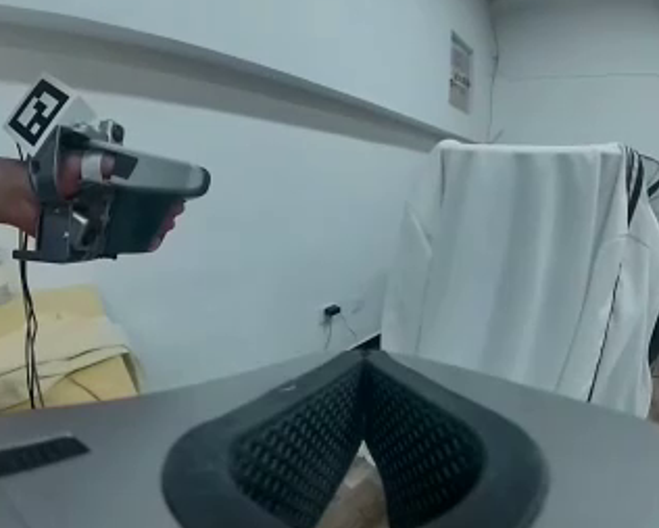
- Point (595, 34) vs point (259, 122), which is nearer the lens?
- Point (259, 122)
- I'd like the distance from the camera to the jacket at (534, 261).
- 33.7 cm
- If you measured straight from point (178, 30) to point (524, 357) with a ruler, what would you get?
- 113.6 cm
